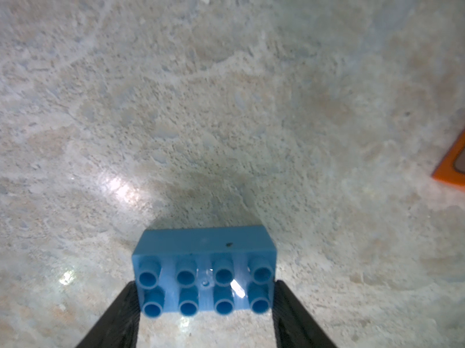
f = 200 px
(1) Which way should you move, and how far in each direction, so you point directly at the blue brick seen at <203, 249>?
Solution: 0.1 centimeters left; 2.3 centimeters up
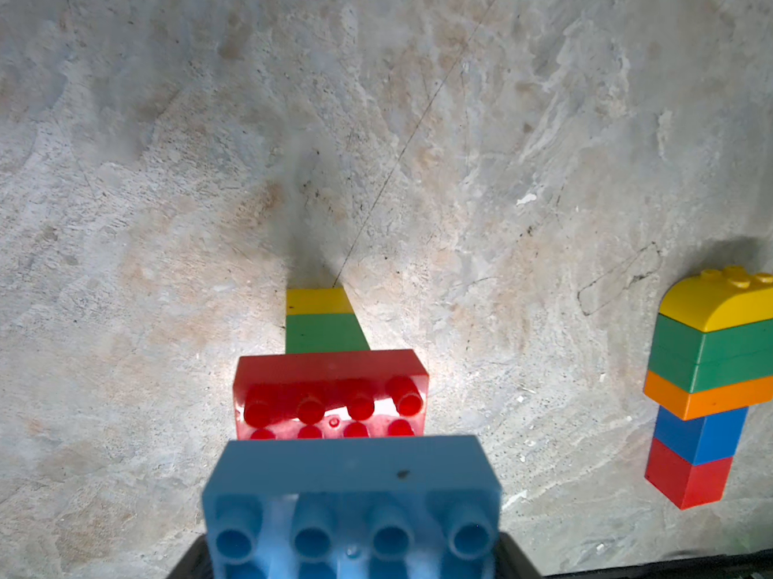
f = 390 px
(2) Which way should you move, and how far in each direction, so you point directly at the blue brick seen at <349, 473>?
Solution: 0.1 centimeters left; 2.3 centimeters up
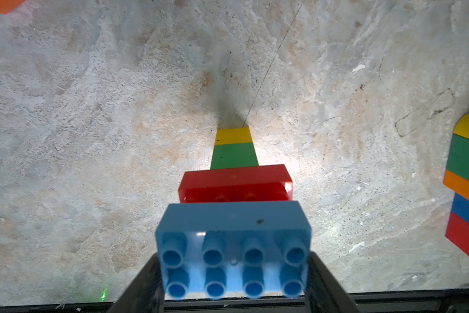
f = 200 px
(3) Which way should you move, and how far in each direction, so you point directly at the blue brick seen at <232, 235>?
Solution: 0.1 centimeters left; 2.1 centimeters up
